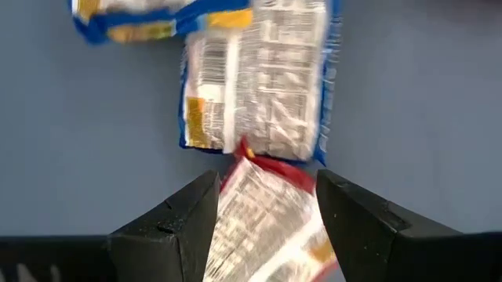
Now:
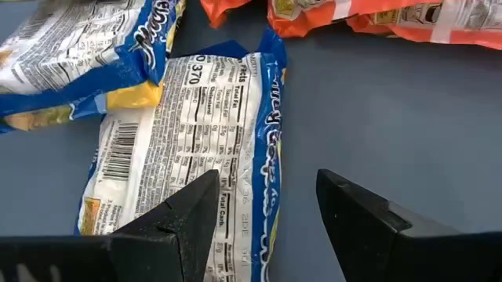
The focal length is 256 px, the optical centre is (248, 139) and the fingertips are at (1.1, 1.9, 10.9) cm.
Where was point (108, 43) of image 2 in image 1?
out of view
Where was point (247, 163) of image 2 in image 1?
[317, 75]
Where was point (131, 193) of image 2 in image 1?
[229, 94]
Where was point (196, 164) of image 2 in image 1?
[277, 73]
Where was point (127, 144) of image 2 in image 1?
[219, 56]
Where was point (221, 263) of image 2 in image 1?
[299, 138]
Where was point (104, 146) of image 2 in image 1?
[198, 57]
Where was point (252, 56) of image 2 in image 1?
out of view
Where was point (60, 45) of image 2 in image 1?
out of view
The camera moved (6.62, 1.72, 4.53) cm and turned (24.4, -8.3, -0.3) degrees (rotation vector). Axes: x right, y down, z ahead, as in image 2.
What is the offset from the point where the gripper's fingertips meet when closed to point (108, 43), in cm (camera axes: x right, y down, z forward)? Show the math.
Same point in image 1: out of view, so can't triangulate
Depth by eye ≈ 11.6 cm
Right of the camera = (x - centre x) · depth / focal length = (108 - 248) · 11.6 / 256 = -6.3 cm
Down from the camera = (y - centre y) · depth / focal length = (43 - 139) · 11.6 / 256 = -4.3 cm
From the fingertips = (right, down, depth) - fingertips = (-6.3, -4.3, 11.6) - (1.1, 1.9, 10.9) = (-7.4, -6.2, 0.7) cm
If I closed now, would that point be between the fingertips? no
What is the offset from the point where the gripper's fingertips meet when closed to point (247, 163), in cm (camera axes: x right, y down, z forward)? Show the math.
Same point in image 1: (317, 75)
Lens distortion: small
Without the rotation = (317, 75) rotated by (-24.4, 8.3, 0.3) degrees = (358, 186)
Disparity in x = 358 - 247 = 111 px
Pixels from centre = 358 - 248 = 110 px
Depth = (focal length · move right - pixels from centre · move ahead) / disparity = (256 · 6.62 - 110 · 4.53) / 111 = (1694.72 - 498.3) / 111 = 1196.42 / 111 = 10.8 cm
Right of the camera = (x - centre x) · depth / focal length = (247 - 248) · 10.8 / 256 = 0.0 cm
Down from the camera = (y - centre y) · depth / focal length = (163 - 139) · 10.8 / 256 = 1.0 cm
From the fingertips = (right, down, depth) - fingertips = (0.0, 1.0, 10.8) - (1.1, 1.9, 10.9) = (-1.1, -0.9, -0.1) cm
If I closed now, would that point be between the fingertips? yes
